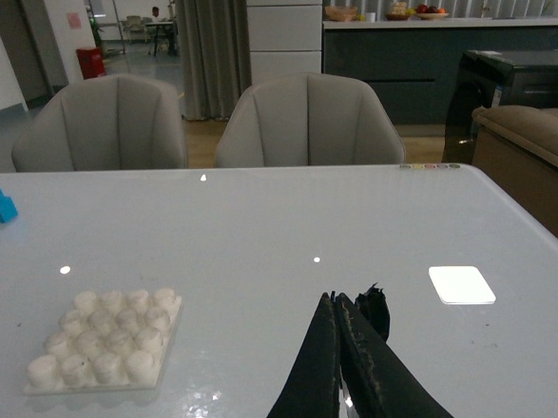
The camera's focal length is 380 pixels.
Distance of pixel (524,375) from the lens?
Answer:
37.3 centimetres.
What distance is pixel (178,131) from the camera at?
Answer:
96.0 centimetres.
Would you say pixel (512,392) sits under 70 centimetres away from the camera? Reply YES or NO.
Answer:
YES.
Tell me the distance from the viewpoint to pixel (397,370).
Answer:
6.9 centimetres.
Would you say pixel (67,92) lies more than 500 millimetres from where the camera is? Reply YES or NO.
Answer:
YES.
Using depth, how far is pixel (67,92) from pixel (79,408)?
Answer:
91.4 centimetres.
